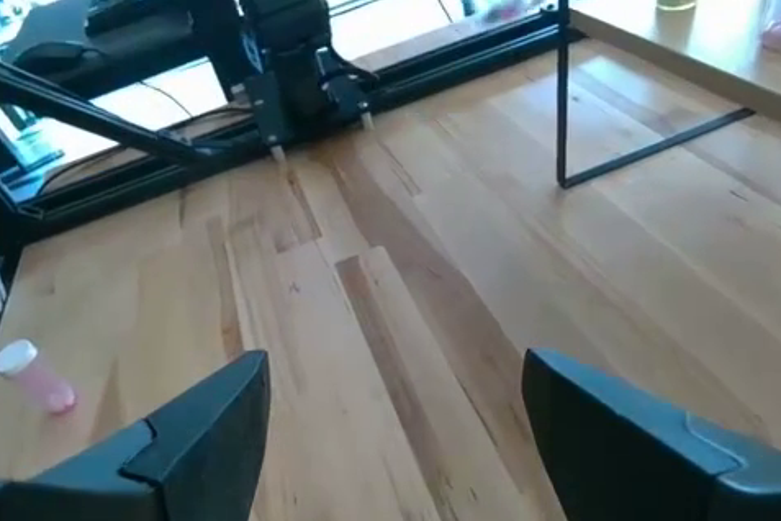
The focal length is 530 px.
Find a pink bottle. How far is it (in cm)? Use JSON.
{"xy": [22, 366], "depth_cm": 35.9}
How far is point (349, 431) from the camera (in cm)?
33.1
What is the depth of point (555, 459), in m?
0.09
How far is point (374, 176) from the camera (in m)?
0.53
